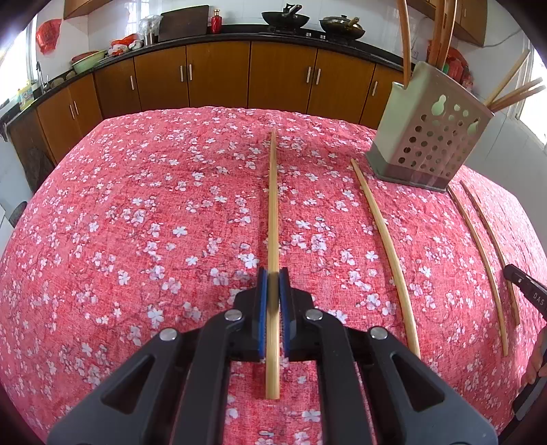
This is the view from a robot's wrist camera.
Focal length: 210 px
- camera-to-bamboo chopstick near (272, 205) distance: 6.7 in
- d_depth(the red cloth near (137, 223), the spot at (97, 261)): 1.1 in
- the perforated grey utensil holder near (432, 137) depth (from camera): 6.6 in
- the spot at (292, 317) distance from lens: 3.1 in
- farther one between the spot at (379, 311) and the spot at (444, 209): The spot at (444, 209)
